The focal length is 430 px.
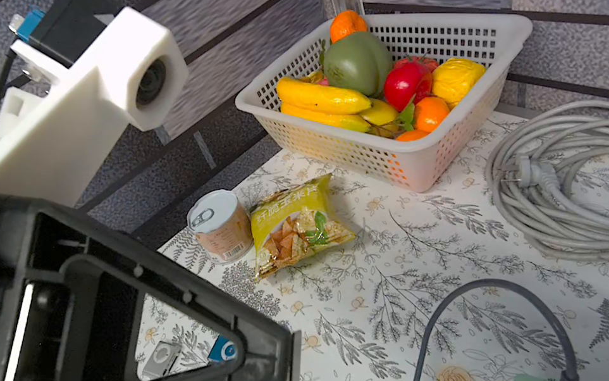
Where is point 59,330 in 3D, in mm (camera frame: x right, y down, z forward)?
(-69, 37, 112)

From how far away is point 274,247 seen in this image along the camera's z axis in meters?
0.51

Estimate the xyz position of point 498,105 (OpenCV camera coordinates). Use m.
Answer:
(0.279, -0.115, 0.662)

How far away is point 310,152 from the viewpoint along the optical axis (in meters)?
0.65

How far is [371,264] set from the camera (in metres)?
0.50

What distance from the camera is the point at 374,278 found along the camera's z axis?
486 millimetres

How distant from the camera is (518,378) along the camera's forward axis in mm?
304

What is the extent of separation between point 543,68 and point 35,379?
0.65 metres

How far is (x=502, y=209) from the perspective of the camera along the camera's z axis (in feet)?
1.56

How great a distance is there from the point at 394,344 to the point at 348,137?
0.725ft

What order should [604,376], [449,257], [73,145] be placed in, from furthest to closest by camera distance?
[449,257], [604,376], [73,145]

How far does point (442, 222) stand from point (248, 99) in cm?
34.0

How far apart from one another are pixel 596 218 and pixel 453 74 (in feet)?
0.82

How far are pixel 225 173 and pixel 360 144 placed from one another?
299mm

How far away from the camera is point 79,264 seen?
0.11 metres

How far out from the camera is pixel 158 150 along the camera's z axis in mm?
650

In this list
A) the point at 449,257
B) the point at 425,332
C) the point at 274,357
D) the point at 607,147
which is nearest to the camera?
the point at 274,357

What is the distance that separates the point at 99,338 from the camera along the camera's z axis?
0.414ft

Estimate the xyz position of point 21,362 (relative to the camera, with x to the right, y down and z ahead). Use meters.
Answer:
(-0.073, 0.041, 0.101)

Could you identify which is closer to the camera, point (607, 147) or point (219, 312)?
point (219, 312)

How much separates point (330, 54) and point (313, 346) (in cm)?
39.2

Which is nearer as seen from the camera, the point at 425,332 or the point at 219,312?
the point at 219,312
